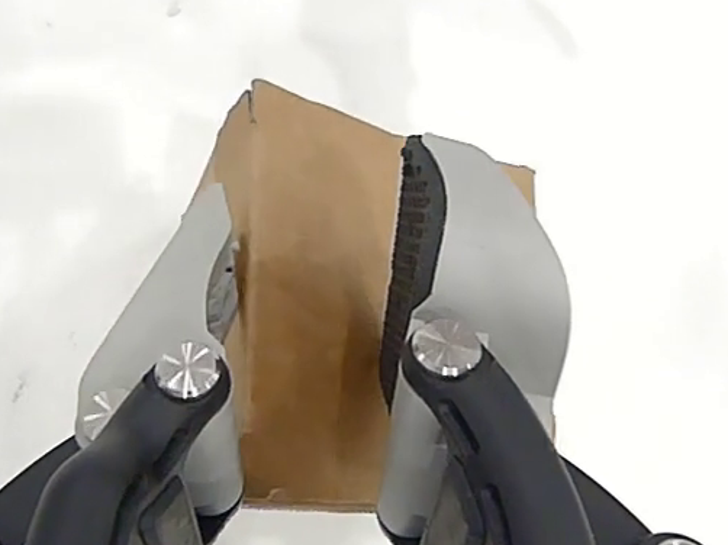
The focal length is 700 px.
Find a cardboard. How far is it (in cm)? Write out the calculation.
Position in the image: (312, 181)
Edges: (281, 505), (305, 101)
Apparent size = sqrt((305 - 281)^2 + (505 - 101)^2) = 405 px
Real size ≈ 7.1 cm
Depth = focal length * real size / apparent size = 700 * 7.1 / 405 = 12.3 cm
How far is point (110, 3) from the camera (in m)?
0.251
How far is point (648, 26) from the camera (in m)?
0.322
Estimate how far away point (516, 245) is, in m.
0.100
